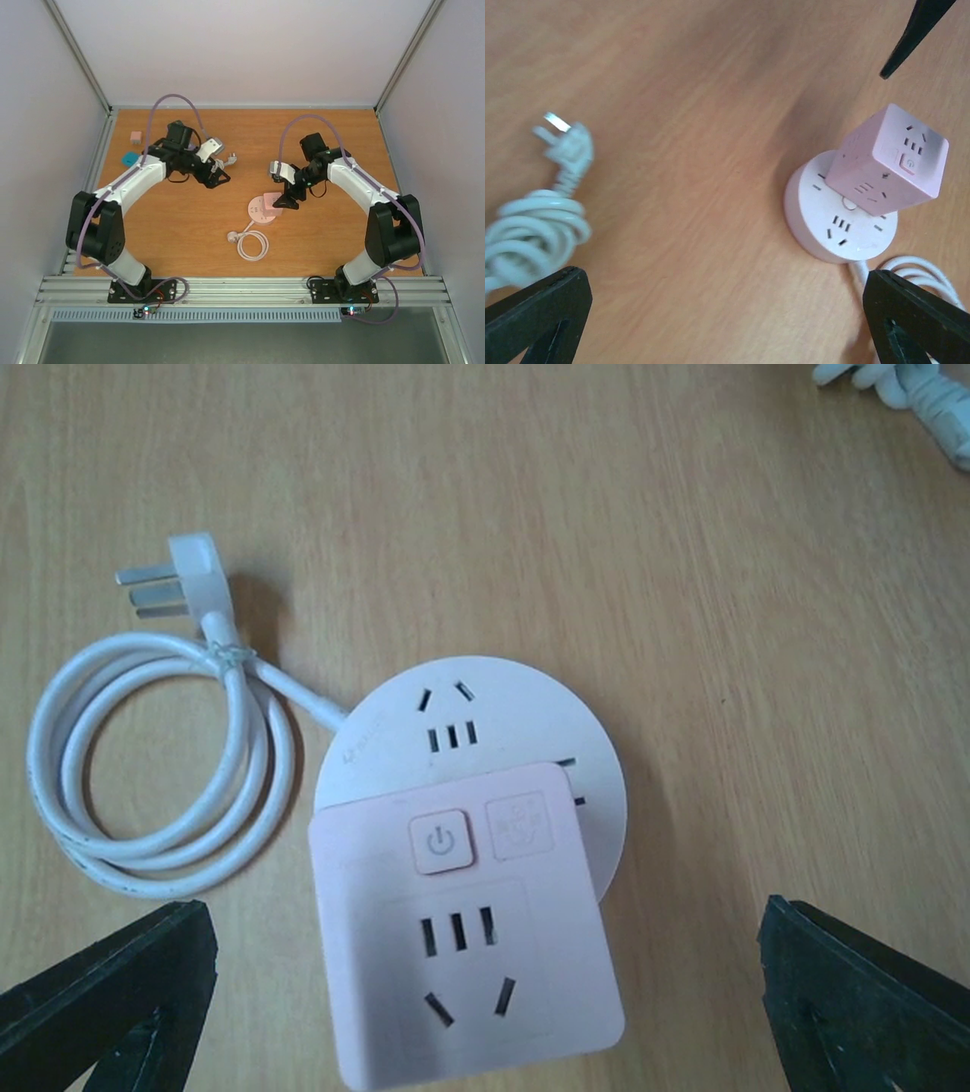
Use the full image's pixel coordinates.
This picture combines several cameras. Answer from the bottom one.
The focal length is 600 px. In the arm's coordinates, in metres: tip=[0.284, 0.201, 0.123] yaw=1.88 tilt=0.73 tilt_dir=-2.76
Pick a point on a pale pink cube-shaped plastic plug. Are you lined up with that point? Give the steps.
Pale pink cube-shaped plastic plug: at (467, 925)
Where the gripper would land if lowered straight down: (493, 925)
Offset right in the picture ≈ -0.005 m
Offset up in the picture ≈ 0.001 m
Picture right, in the arm's axes = (cos(yaw), sin(yaw)) = (cos(1.88), sin(1.88)) = (-0.304, 0.953)
Picture up, in the arm's axes = (-sin(yaw), cos(yaw)) = (-0.953, -0.304)
Move = offset right × picture right + offset up × picture up = -0.005 × (-0.304, 0.953) + 0.001 × (-0.953, -0.304) = (0.001, -0.005) m
Goal = tip + move = (0.284, 0.201) + (0.001, -0.005) = (0.285, 0.196) m
Distance to move = √(0.001² + (-0.005)²) = 0.005 m
Lined up (within 0.02 m)? 0.005 < 0.02, so yes
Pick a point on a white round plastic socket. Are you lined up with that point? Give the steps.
White round plastic socket: at (516, 705)
Where the gripper would land if lowered straight down: (493, 925)
Offset right in the picture ≈ 0.005 m
Offset up in the picture ≈ 0.066 m
Picture right, in the arm's axes = (cos(yaw), sin(yaw)) = (cos(1.88), sin(1.88)) = (-0.304, 0.953)
Picture up, in the arm's axes = (-sin(yaw), cos(yaw)) = (-0.953, -0.304)
Move = offset right × picture right + offset up × picture up = 0.005 × (-0.304, 0.953) + 0.066 × (-0.953, -0.304) = (-0.064, -0.015) m
Goal = tip + move = (0.284, 0.201) + (-0.064, -0.015) = (0.220, 0.186) m
Distance to move = √((-0.064)² + (-0.015)²) = 0.066 m
Lined up (within 0.02 m)? 0.066 ≥ 0.02, so no
